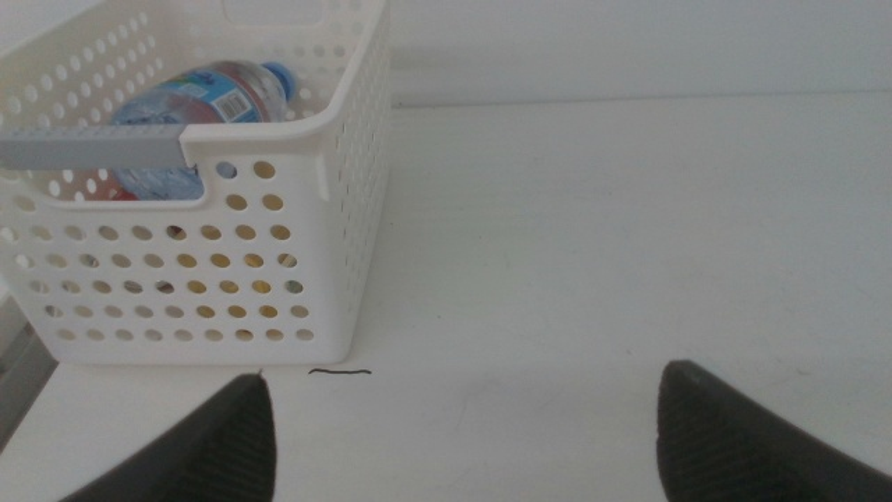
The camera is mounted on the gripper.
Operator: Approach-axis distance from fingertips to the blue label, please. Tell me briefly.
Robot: Approximately 0.264 m.
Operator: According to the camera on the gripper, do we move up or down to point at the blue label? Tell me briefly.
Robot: Shift up.
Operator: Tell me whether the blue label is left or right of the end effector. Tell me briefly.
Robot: Left, as far as I can tell.
